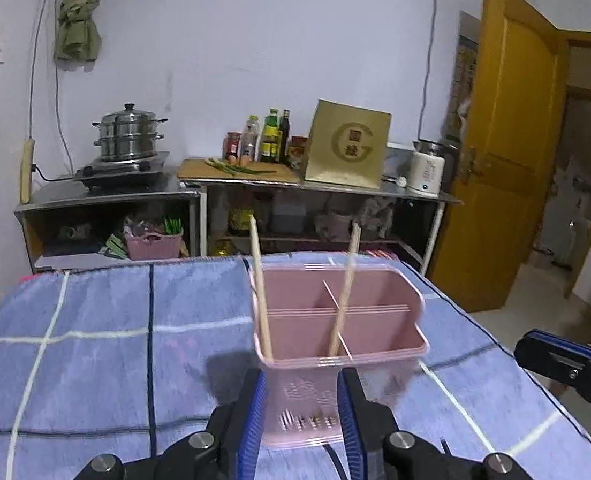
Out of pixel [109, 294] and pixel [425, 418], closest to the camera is pixel [425, 418].
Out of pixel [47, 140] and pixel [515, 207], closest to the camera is pixel [47, 140].
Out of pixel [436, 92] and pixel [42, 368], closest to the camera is pixel [42, 368].
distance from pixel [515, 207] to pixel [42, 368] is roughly 82.0 in
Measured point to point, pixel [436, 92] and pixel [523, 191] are 29.6 in apart.
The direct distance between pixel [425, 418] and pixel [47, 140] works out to 61.8 in.
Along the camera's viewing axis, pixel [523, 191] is 61.7 in out.
